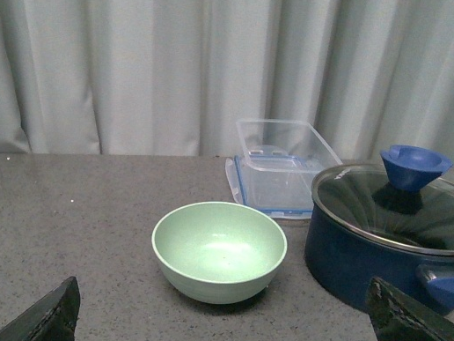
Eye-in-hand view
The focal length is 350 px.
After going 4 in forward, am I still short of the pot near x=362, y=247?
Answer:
Yes.
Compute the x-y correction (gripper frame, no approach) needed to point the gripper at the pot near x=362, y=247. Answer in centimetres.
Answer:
Aligning the claw with the pot near x=362, y=247 in the gripper's own frame takes 15.2 cm to the right and 12.2 cm down.
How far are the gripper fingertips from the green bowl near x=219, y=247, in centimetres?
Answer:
About 32.3 cm from the green bowl near x=219, y=247.
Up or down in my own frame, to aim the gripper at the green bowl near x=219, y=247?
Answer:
For pointing at the green bowl near x=219, y=247, the required vertical shift in the gripper's own frame is down.
